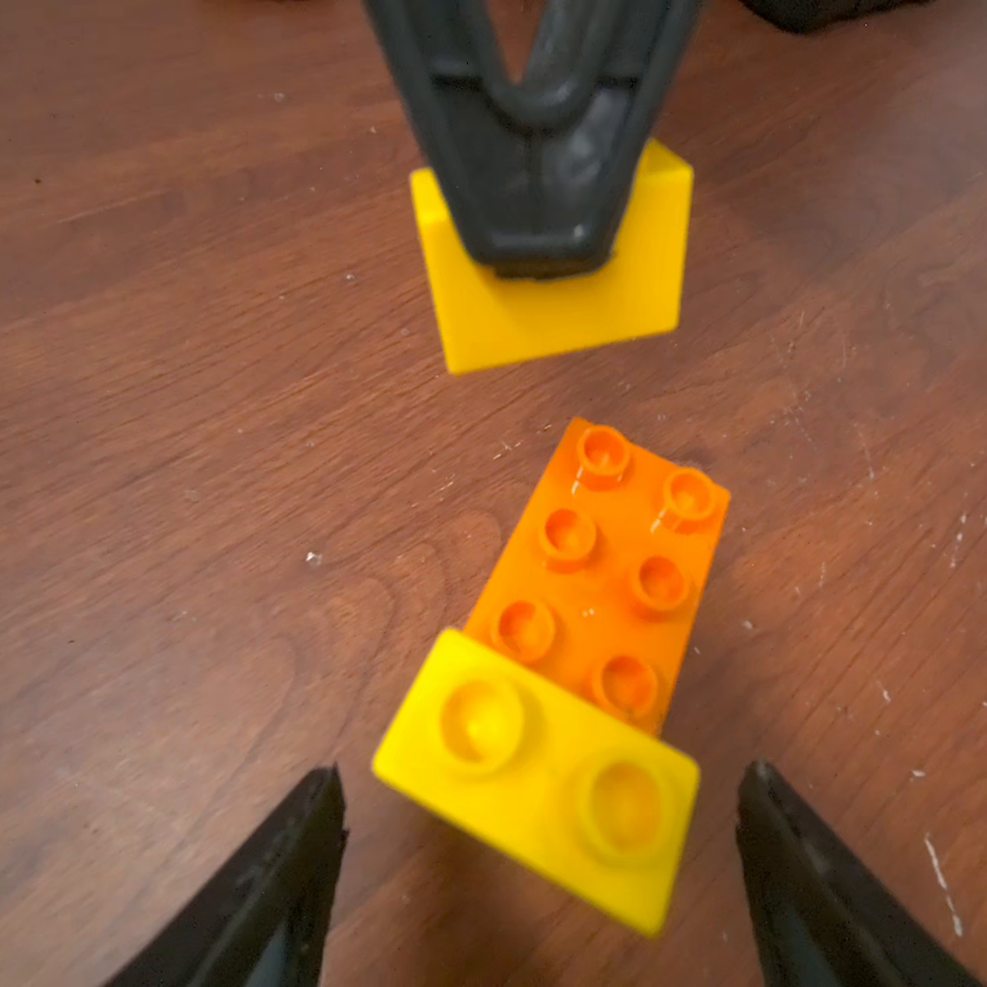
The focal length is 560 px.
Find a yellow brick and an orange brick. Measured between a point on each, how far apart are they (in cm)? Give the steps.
Yellow brick: at (513, 758), depth ~ 7.0 cm
Orange brick: at (590, 598), depth ~ 8.5 cm
Gap across the image ~ 1.9 cm
Depth gap = 8.5 - 7.0 = 1.5 cm
Total distance = sqrt(gap across the image**2 + depth gap**2) = sqrt(1.9**2 + 1.5**2) = 2.4 cm
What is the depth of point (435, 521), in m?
0.155
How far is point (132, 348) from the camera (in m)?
0.164
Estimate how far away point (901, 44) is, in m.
0.360
